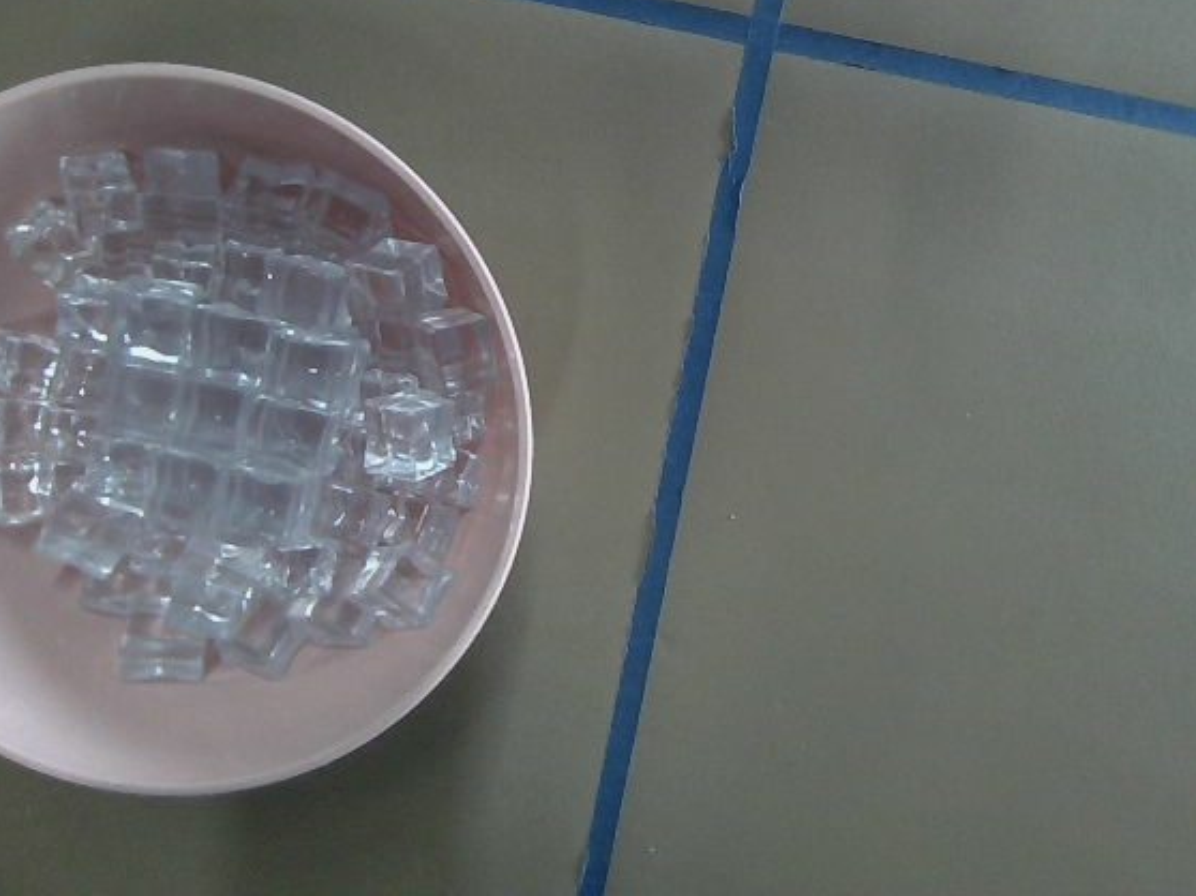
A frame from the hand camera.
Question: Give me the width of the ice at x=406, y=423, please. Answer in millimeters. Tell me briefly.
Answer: For the ice at x=406, y=423, the width is 26 mm.

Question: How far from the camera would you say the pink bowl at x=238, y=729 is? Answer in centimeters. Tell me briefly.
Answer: From the lens, the pink bowl at x=238, y=729 is about 30.7 cm away.

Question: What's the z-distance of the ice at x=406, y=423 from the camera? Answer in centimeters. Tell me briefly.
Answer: The ice at x=406, y=423 is at a depth of 31.8 cm.

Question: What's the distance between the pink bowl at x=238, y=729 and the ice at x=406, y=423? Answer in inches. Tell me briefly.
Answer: The distance separating the pink bowl at x=238, y=729 and the ice at x=406, y=423 is roughly 4.2 in.

